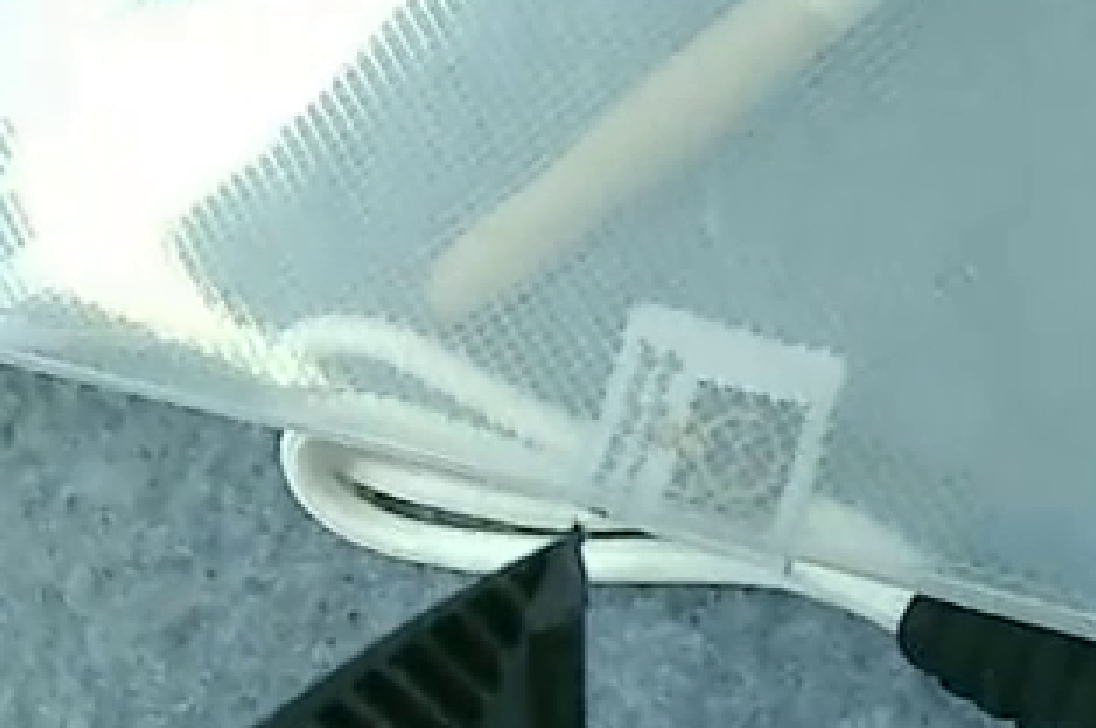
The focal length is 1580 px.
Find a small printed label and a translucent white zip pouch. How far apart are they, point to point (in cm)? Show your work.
Small printed label: pixel (719, 411), depth ≈ 18.5 cm
Translucent white zip pouch: pixel (751, 26), depth ≈ 18.7 cm
Difference across the image ≈ 4.6 cm
Depth difference = 18.7 - 18.5 = 0.2 cm
Distance = √(difference across the image² + depth difference²) = √(4.6² + 0.2²) = 4.6 cm
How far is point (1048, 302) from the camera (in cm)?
17.8
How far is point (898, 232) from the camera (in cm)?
18.3
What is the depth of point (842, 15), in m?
0.18
